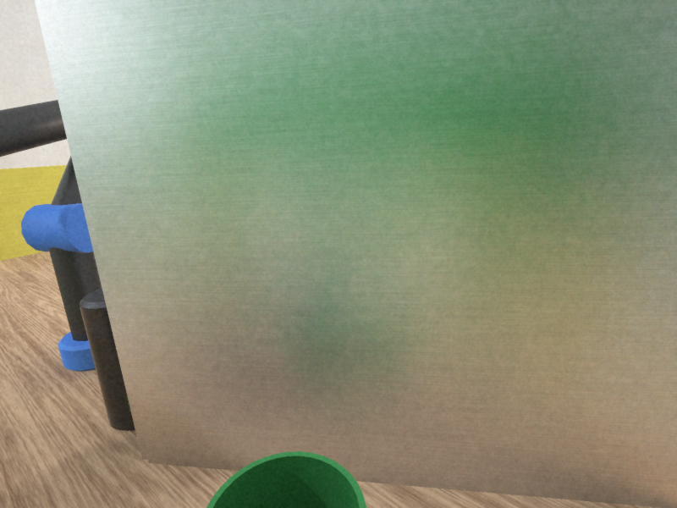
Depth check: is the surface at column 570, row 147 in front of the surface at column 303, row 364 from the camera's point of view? yes
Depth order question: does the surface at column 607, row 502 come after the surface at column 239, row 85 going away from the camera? yes
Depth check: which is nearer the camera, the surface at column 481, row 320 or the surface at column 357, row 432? Measured from the camera, the closer of the surface at column 481, row 320 and the surface at column 357, row 432 is the surface at column 481, row 320.
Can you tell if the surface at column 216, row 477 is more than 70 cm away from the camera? no
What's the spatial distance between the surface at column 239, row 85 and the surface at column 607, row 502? A string stretched from the surface at column 239, row 85 to the surface at column 607, row 502 would measure 38 cm.
